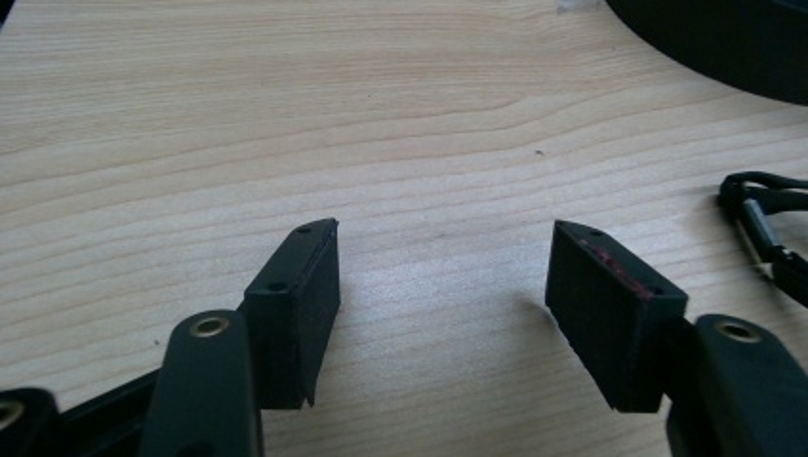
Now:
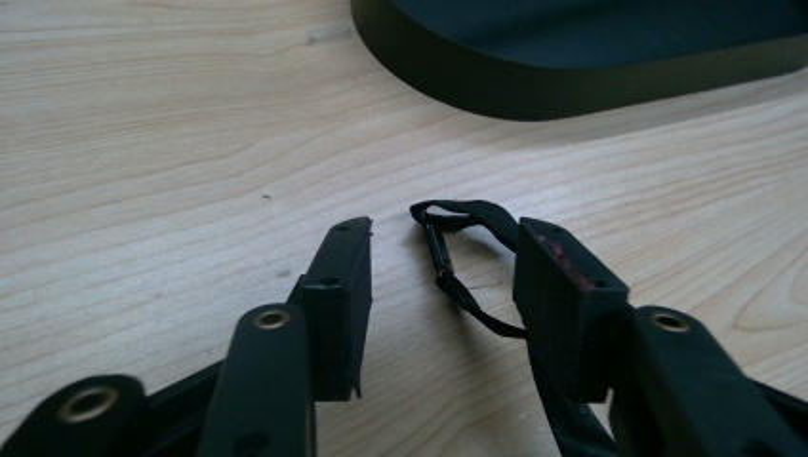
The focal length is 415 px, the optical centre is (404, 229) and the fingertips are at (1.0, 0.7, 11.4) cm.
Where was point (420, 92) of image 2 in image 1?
[687, 67]
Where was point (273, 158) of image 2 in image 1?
[540, 117]
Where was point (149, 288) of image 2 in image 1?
[432, 225]
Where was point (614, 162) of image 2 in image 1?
out of view
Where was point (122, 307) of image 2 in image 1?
[408, 240]
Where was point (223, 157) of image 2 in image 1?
[489, 109]
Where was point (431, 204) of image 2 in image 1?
[749, 179]
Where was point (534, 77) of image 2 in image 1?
out of view
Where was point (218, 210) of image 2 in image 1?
[491, 159]
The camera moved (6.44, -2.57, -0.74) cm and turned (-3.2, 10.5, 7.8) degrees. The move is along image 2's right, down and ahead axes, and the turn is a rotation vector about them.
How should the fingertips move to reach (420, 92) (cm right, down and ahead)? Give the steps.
Same point in image 1: (687, 67)
Lens distortion: small
With the camera's turn undone = (687, 67) rotated by (3.2, -10.5, -7.8) degrees = (569, 27)
Disparity in x = 569 - 420 = 149 px
Pixels from centre = 569 - 404 = 165 px
Depth = (focal length * move right - pixels from centre * move ahead) / disparity = (415 * 6.44 - 165 * (-0.74)) / 149 = (2672.6 - (-122.1)) / 149 = 2794.7 / 149 = 18.8 cm
Right of the camera = (x - centre x) * depth / focal length = (420 - 404) * 18.8 / 415 = 0.7 cm
Down from the camera = (y - centre y) * depth / focal length = (92 - 229) * 18.8 / 415 = -6.2 cm
From the fingertips = (right, down, depth) - fingertips = (0.7, -6.2, 18.8) - (1.0, 0.7, 11.4) = (-0.3, -6.9, 7.4) cm
If I closed now, would that point be between the fingertips? no
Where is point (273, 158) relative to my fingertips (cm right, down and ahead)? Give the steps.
Same point in image 1: (540, 117)
Lens distortion: small
With the camera's turn undone = (540, 117) rotated by (3.2, -10.5, -7.8) degrees = (444, 84)
Disparity in x = 444 - 273 = 171 px
Pixels from centre = 444 - 404 = 40 px
Depth = (focal length * move right - pixels from centre * move ahead) / disparity = (415 * 6.44 - 40 * (-0.74)) / 171 = (2672.6 - (-29.6)) / 171 = 2702.2 / 171 = 15.8 cm
Right of the camera = (x - centre x) * depth / focal length = (273 - 404) * 15.8 / 415 = -5.0 cm
Down from the camera = (y - centre y) * depth / focal length = (158 - 229) * 15.8 / 415 = -2.7 cm
From the fingertips = (right, down, depth) - fingertips = (-5.0, -2.7, 15.8) - (1.0, 0.7, 11.4) = (-6.0, -3.4, 4.4) cm
If I closed now, would that point be between the fingertips? no
